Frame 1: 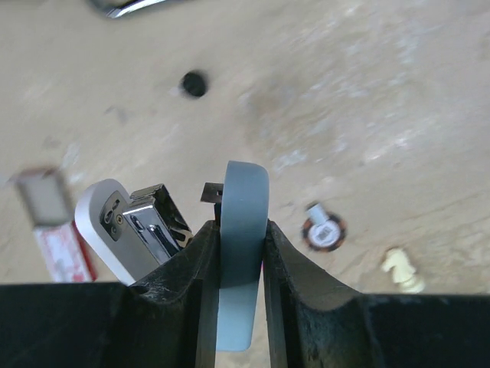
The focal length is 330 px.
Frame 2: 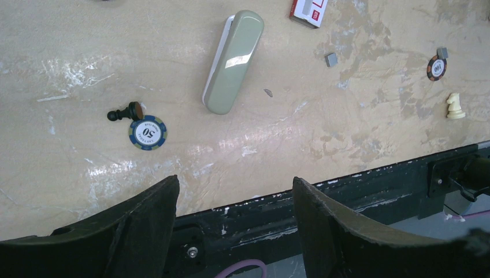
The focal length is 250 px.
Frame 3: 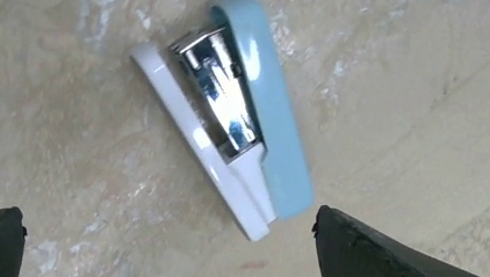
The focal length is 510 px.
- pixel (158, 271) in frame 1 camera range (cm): 8.9
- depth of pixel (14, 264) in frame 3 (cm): 13.1
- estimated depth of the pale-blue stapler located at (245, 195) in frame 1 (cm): 12.5
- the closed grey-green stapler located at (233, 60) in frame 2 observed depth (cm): 24.0
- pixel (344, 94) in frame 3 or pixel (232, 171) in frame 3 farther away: pixel (344, 94) in frame 3
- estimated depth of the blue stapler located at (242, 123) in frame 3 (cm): 21.8
